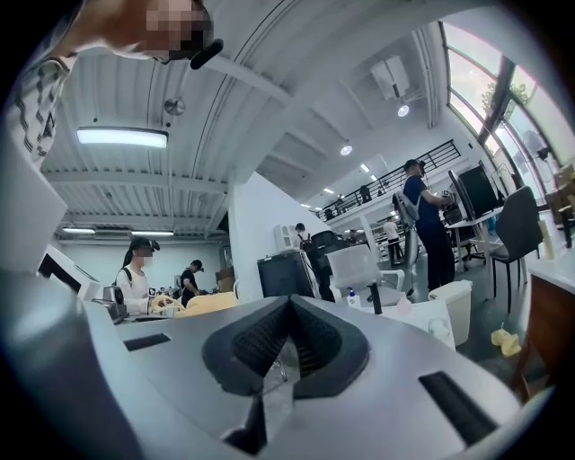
For point (375, 160) and point (213, 115), whose distance to the camera is larger? -> Point (375, 160)
I want the one farther from the camera, point (288, 291) or point (383, 207). -> Point (383, 207)
Order point (207, 229) and point (327, 133) by distance to the camera: which is closest? -> Point (207, 229)
please estimate depth for point (271, 137) -> 4.8 ft
Calculate the distance from point (288, 291) to point (327, 133). -> 21.1 ft
